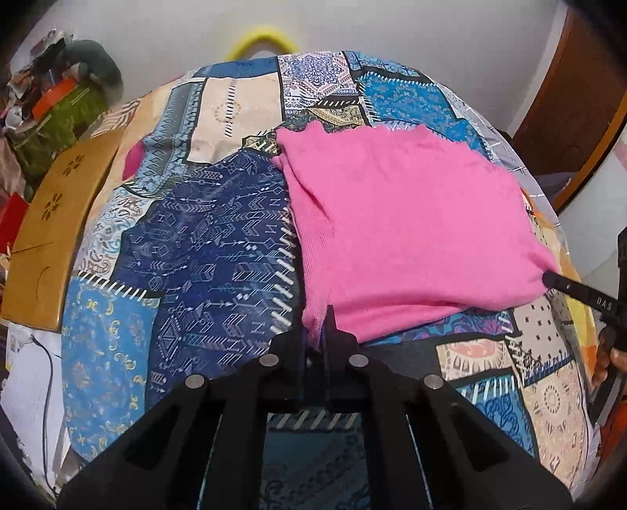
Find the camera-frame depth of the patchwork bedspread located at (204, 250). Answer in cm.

The patchwork bedspread located at (204, 250) sits 19.2 centimetres from the camera.

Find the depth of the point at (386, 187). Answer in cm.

The point at (386, 187) sits 20.1 centimetres from the camera.

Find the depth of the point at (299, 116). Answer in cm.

The point at (299, 116) sits 35.8 centimetres from the camera.

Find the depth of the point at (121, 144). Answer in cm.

The point at (121, 144) sits 35.7 centimetres from the camera.

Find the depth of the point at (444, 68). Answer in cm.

The point at (444, 68) sits 106.7 centimetres from the camera.

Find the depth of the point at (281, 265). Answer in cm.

The point at (281, 265) sits 17.8 centimetres from the camera.

